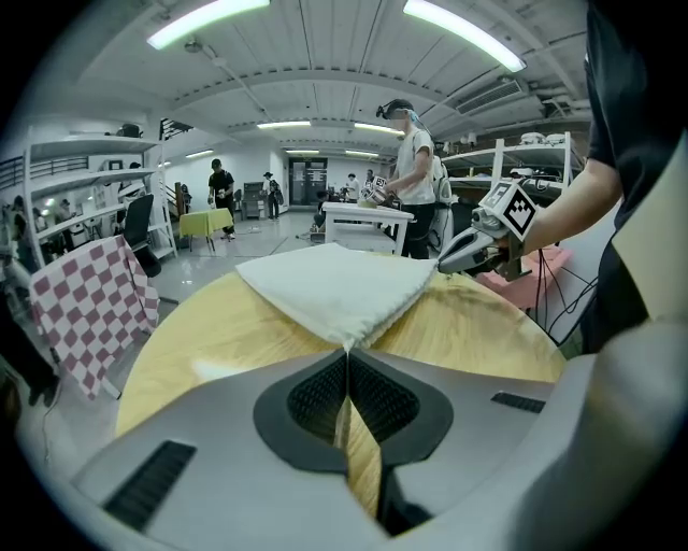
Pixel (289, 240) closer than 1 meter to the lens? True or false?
False
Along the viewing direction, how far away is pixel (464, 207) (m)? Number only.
1.91
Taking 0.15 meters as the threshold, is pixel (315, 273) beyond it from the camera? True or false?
True
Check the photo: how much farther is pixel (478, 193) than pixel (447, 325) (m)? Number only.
2.25
